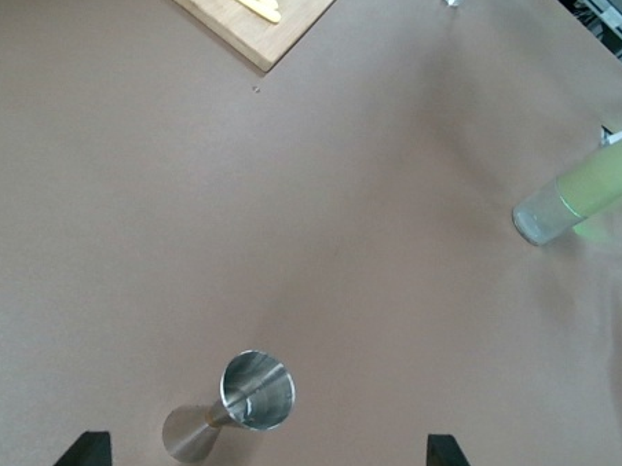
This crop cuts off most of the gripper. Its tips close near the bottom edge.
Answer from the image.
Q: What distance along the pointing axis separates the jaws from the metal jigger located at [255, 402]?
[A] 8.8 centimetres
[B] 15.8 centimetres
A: B
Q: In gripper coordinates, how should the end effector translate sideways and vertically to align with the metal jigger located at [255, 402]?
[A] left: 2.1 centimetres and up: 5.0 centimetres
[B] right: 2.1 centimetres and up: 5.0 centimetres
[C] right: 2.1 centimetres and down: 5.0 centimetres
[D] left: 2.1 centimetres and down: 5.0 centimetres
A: D
